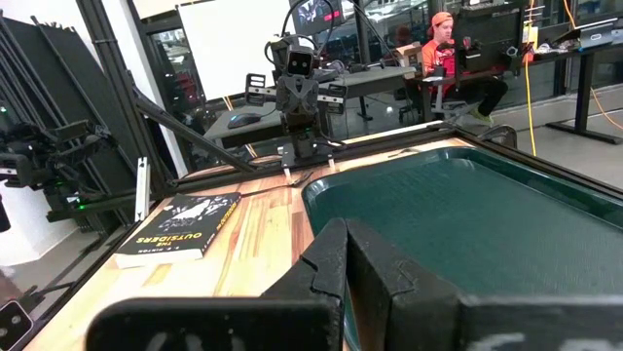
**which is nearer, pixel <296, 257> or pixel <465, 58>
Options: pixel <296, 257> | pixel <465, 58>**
pixel <296, 257>

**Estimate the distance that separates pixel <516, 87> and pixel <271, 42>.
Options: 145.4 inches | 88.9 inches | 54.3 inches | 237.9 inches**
145.4 inches

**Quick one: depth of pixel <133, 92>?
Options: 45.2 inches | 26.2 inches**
26.2 inches

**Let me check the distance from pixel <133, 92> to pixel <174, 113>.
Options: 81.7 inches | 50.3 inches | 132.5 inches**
132.5 inches

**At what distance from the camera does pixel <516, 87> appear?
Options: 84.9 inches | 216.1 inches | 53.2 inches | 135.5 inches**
135.5 inches

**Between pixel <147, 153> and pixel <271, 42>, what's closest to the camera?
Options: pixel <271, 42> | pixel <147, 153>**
pixel <271, 42>

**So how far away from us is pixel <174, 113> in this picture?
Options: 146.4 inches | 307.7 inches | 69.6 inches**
146.4 inches

